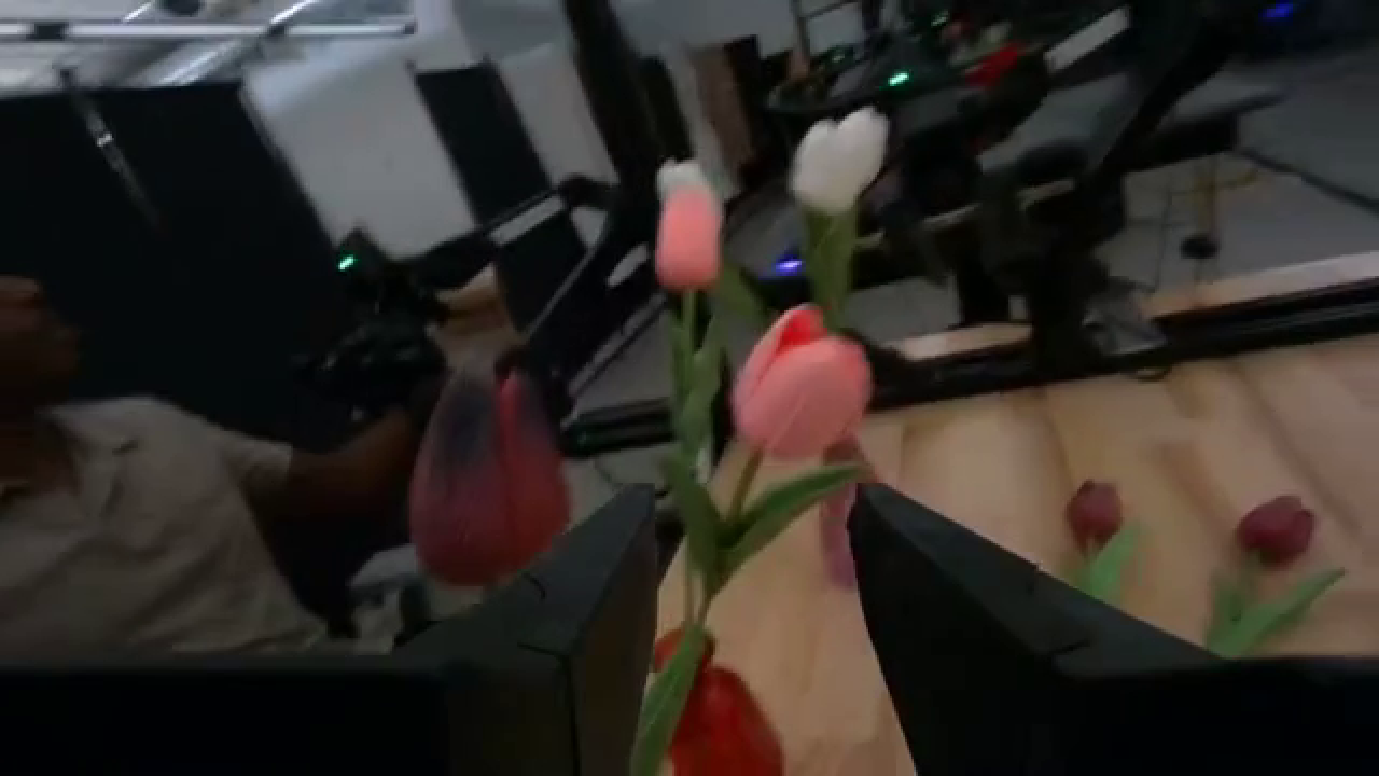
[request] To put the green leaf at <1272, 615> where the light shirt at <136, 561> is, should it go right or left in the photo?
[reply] left
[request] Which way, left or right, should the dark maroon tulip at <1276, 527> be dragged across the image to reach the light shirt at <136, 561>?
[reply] left
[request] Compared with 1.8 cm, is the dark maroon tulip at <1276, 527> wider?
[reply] yes
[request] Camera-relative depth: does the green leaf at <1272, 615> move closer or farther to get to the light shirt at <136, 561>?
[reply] farther
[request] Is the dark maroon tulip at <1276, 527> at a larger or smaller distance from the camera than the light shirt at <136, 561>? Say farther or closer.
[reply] closer
